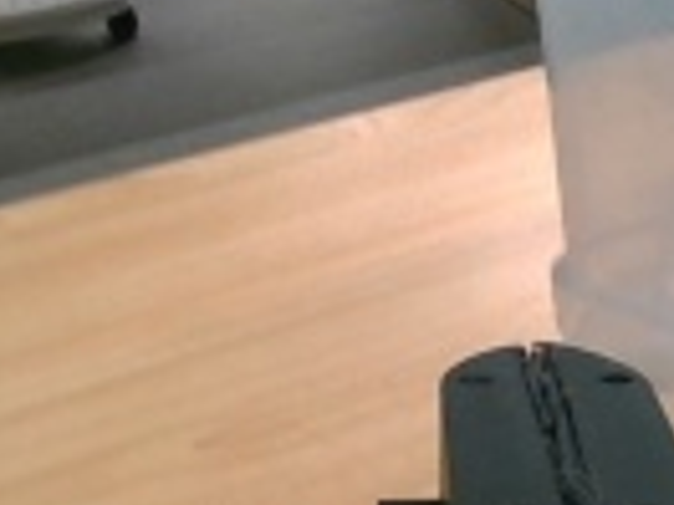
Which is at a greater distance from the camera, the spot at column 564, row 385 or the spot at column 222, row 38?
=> The spot at column 222, row 38.
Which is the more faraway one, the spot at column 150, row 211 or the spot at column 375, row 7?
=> The spot at column 375, row 7.
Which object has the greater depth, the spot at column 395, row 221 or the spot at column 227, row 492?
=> The spot at column 395, row 221.
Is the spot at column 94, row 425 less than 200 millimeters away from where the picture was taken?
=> No.
